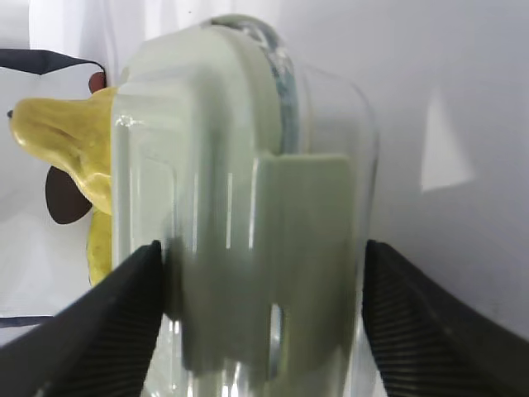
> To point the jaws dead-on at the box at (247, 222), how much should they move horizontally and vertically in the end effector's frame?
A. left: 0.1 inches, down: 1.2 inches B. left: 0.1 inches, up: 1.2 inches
B
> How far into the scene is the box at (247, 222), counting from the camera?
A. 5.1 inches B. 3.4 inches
B
